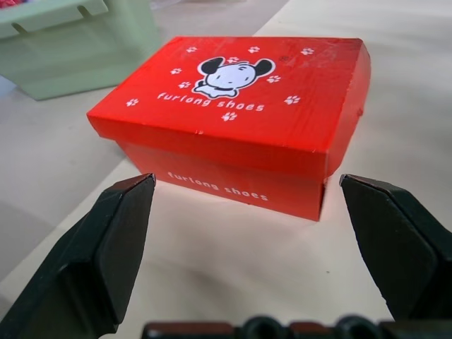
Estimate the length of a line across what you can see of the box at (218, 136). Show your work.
Real size ≈ 15.3 cm
Opposite edges: (205, 191), (244, 37)
Apparent size = √((244 − 205)² + (191 − 37)²) = 159 px
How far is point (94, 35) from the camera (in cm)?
36.1
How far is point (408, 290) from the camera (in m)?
0.067
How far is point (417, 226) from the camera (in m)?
0.066
